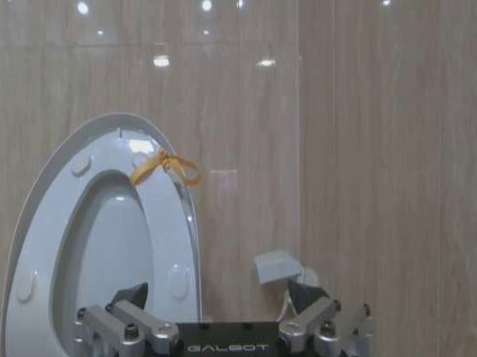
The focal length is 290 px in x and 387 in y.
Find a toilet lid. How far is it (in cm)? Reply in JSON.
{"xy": [96, 235], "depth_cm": 63.3}
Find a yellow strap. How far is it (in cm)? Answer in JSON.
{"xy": [166, 160], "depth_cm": 61.8}
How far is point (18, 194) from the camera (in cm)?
88.4
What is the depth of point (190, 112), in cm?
89.5
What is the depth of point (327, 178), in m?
0.687
